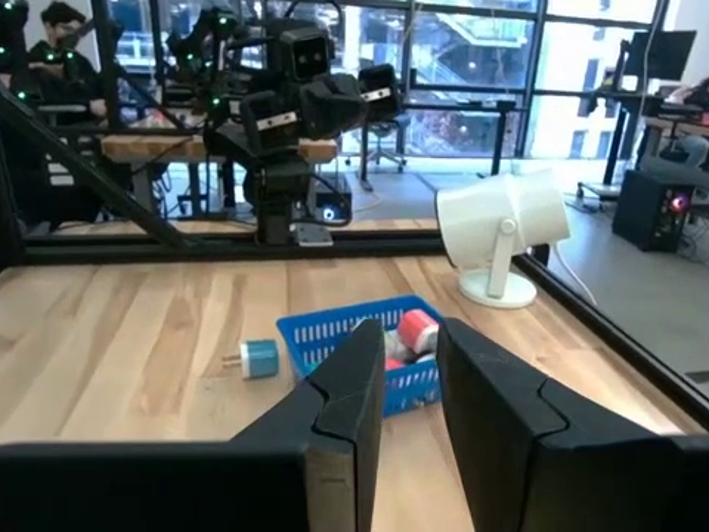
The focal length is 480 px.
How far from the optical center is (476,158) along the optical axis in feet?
14.549

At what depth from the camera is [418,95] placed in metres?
4.231

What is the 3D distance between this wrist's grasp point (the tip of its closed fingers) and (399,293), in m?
0.527

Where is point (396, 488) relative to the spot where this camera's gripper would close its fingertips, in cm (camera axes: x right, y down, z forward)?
(1.6, 14.3, 23.7)

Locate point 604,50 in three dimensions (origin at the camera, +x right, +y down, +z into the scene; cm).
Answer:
(224.8, -192.9, 417.3)

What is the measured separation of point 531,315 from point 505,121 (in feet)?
13.492

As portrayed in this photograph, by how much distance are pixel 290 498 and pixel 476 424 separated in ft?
0.163

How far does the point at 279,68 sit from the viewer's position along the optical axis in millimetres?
549

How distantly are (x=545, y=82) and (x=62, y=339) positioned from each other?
460.2cm

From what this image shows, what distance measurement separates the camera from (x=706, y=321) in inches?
88.99

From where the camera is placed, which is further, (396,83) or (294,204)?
(294,204)

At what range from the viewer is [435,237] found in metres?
0.790

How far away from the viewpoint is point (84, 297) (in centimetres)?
59.1

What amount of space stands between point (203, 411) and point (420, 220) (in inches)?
22.44

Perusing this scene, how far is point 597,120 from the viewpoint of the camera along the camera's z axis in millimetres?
4380

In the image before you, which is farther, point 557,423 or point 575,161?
point 575,161

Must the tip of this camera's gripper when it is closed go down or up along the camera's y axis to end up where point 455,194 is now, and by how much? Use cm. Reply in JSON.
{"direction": "up", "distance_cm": 10.7}

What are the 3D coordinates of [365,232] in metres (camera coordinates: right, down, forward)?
(0.019, -0.055, 0.792)

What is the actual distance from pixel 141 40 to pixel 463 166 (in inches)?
109.65

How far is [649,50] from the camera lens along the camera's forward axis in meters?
3.277

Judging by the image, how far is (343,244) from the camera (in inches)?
29.21

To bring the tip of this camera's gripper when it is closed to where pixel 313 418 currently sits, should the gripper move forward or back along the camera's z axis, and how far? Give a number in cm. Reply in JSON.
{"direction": "back", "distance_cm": 4.6}

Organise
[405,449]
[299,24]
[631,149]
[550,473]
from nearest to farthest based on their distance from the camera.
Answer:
1. [550,473]
2. [405,449]
3. [299,24]
4. [631,149]

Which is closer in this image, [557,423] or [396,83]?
[557,423]

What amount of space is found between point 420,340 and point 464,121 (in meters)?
4.203

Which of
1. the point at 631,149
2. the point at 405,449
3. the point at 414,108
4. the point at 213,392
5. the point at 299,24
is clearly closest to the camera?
the point at 405,449

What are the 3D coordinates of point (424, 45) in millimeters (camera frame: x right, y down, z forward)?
(603, -1893, 4067)
